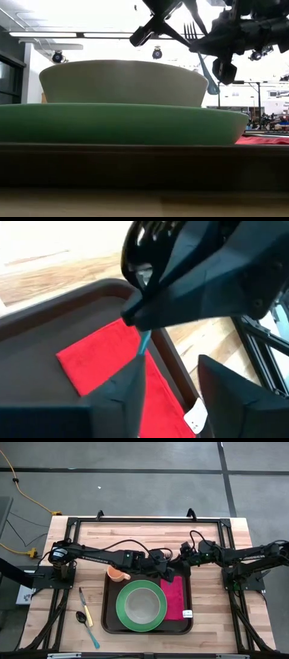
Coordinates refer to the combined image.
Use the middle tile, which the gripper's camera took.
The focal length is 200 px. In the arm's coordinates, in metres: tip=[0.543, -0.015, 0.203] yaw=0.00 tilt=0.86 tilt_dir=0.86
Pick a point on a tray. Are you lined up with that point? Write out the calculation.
Tray: at (17, 365)
Going straight down, the gripper lands at: (81, 375)
Error right in the image ~ -0.069 m
Error up in the image ~ 0.009 m
Image right, in the arm's axes = (cos(yaw), sin(yaw)) = (cos(0.00), sin(0.00)) = (1.000, 0.000)
Image up, in the arm's axes = (-sin(yaw), cos(yaw)) = (0.000, 1.000)
Move = error right * image right + error up * image up = -0.069 * (1.000, 0.000) + 0.009 * (0.000, 1.000) = (-0.069, 0.009) m
Goal = tip + move = (0.543, -0.015) + (-0.069, 0.009) = (0.474, -0.006) m
Length of the move = sqrt((-0.069)**2 + 0.009**2) = 0.070 m
Lined up (within 0.02 m)? 0.070 >= 0.02, so no
